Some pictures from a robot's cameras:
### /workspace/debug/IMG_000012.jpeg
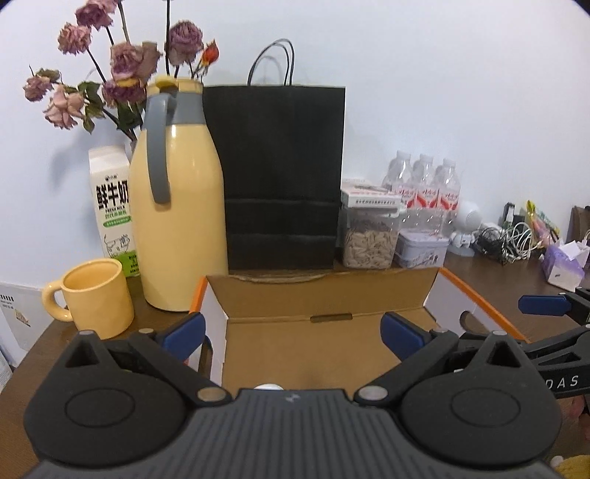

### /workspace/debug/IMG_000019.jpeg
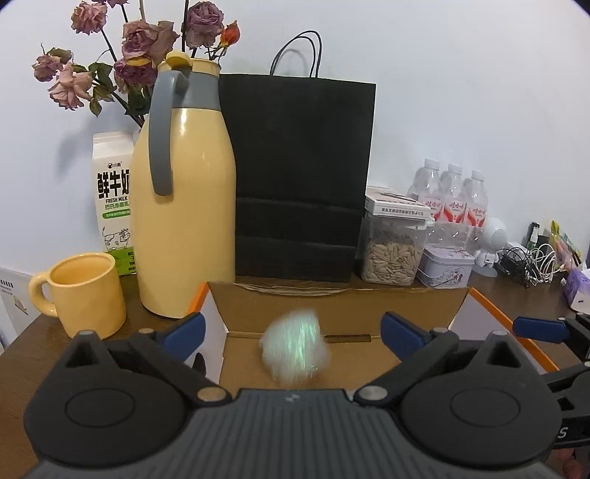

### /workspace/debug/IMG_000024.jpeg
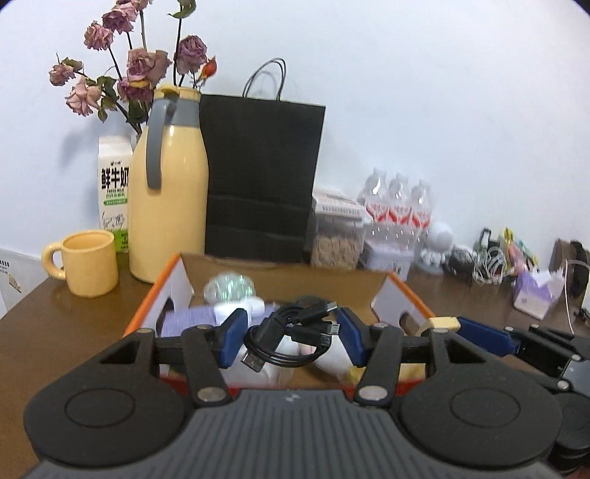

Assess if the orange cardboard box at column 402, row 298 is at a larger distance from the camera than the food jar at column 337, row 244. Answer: No.
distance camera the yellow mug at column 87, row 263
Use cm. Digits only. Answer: 31.3
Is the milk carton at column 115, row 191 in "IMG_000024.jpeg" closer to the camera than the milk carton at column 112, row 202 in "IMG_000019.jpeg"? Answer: No.
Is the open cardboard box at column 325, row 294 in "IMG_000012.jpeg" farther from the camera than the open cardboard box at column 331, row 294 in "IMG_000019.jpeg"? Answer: Yes.
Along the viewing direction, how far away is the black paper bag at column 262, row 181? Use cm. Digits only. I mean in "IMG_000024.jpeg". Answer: 51.4
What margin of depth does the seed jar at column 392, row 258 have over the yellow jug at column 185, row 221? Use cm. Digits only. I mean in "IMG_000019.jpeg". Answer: 15.7
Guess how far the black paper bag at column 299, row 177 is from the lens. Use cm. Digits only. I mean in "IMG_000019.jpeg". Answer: 40.8
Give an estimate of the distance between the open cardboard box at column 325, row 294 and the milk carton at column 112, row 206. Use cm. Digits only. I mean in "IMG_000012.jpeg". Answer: 36.2
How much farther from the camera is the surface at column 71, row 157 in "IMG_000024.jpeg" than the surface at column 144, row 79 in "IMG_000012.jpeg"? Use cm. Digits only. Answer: 24.7
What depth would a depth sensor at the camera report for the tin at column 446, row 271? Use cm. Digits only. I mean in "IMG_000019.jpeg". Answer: 43.7
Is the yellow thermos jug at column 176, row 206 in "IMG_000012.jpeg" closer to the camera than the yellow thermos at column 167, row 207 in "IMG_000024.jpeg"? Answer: Yes.
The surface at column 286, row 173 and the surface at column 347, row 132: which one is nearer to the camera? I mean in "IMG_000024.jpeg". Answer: surface at column 286, row 173
